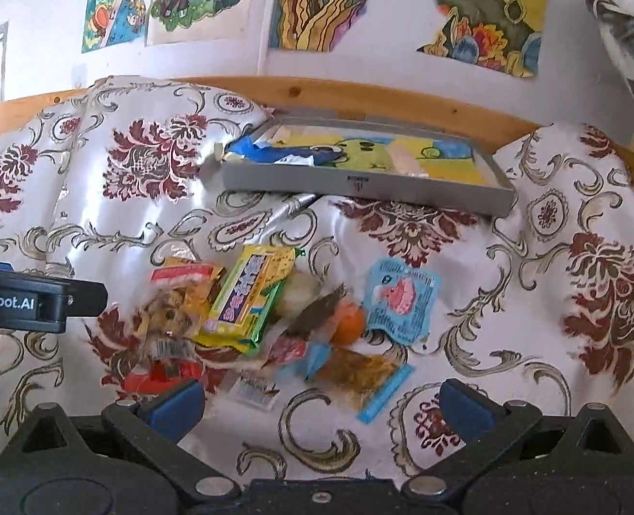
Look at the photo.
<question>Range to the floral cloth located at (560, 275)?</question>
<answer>283 mm</answer>
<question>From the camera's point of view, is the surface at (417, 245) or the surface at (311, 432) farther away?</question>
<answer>The surface at (417, 245)</answer>
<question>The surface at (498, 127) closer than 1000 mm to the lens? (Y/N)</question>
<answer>Y</answer>
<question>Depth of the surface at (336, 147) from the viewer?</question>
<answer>578 mm</answer>
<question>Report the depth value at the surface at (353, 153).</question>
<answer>552 mm</answer>
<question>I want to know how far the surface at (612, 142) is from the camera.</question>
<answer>384 mm</answer>
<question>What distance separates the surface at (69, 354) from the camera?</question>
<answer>201 mm</answer>
